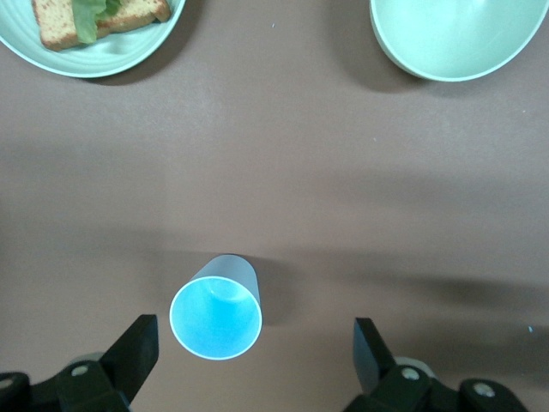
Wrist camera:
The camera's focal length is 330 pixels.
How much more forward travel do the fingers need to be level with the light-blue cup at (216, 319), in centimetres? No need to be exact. approx. 16 centimetres
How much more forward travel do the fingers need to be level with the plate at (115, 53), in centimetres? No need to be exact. approx. 16 centimetres
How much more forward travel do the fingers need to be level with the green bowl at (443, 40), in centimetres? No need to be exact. approx. 15 centimetres
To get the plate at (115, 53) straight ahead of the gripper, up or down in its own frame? up
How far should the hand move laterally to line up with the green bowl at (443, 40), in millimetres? 157 millimetres to the right
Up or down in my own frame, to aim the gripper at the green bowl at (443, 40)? up
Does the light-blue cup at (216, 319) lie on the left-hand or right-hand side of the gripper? left
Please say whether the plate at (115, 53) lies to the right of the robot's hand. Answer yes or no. no
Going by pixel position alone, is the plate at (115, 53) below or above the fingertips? above
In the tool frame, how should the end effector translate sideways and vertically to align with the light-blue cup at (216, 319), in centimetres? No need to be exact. 5 centimetres to the left, 6 centimetres down
